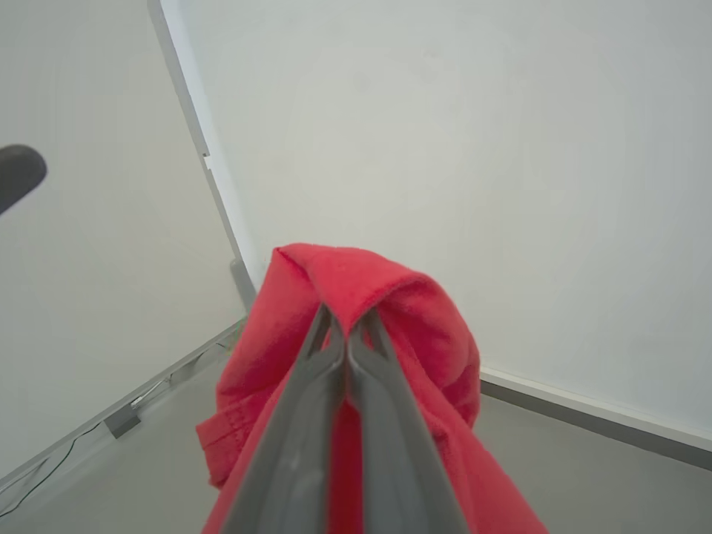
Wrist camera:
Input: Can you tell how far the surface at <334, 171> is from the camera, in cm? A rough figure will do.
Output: 68 cm
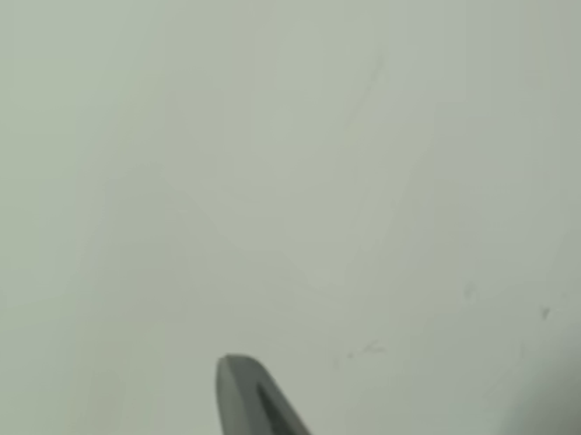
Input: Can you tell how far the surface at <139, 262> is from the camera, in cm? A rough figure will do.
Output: 61 cm
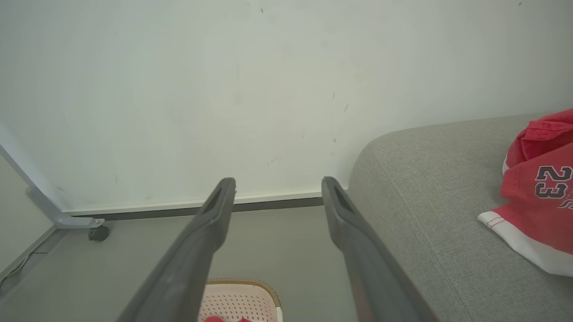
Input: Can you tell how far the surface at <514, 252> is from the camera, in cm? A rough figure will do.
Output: 21 cm
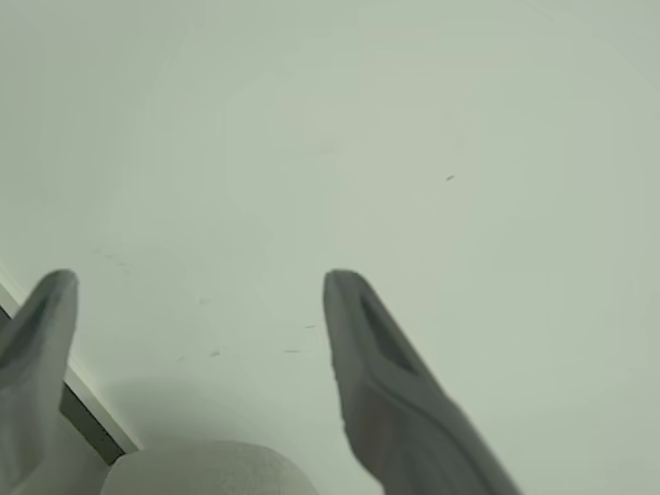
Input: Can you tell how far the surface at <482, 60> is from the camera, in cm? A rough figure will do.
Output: 62 cm
